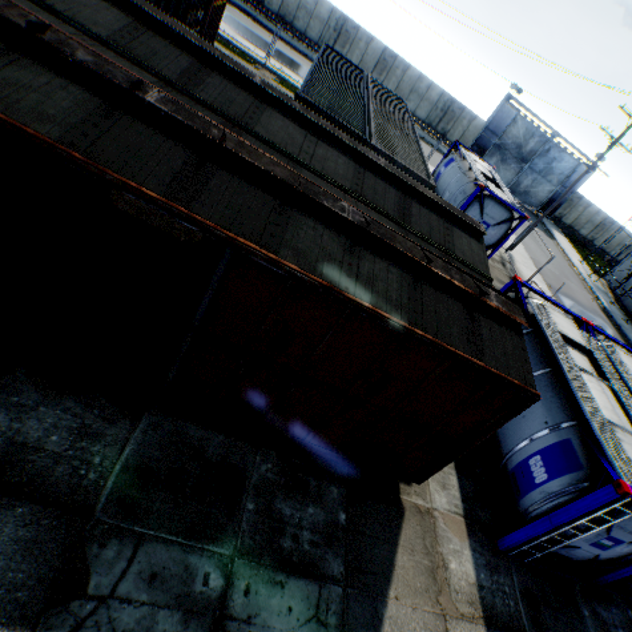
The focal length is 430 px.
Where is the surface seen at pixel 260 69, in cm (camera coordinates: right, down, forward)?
(-306, -1379, 2577)

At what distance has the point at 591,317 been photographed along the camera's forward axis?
87.8ft

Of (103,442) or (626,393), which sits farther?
(626,393)

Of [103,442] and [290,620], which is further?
[103,442]

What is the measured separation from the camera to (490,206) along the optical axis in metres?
19.9

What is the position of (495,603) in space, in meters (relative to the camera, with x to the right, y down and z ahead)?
(3.44, 5.50, 7.49)

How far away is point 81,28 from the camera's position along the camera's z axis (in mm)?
7258

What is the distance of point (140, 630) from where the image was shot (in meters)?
4.86

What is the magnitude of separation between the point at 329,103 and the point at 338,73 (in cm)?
576

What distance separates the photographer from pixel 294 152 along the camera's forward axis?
819 cm

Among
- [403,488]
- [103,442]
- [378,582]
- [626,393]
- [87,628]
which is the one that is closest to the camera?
[87,628]

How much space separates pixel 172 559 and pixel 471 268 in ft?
25.1

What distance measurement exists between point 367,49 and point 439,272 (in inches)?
1454

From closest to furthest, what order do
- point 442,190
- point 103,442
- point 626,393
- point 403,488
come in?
point 103,442 < point 403,488 < point 626,393 < point 442,190

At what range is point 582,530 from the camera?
769cm

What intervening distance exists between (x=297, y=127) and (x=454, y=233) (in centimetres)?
399

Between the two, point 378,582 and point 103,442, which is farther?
point 378,582

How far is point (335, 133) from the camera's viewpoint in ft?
30.2

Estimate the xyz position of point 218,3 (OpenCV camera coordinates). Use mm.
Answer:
(-3764, -12259, 18348)

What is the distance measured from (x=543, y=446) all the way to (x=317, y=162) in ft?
24.3

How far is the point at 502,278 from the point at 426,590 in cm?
1801

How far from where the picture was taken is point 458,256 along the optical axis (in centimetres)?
901

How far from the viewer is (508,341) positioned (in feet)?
22.7
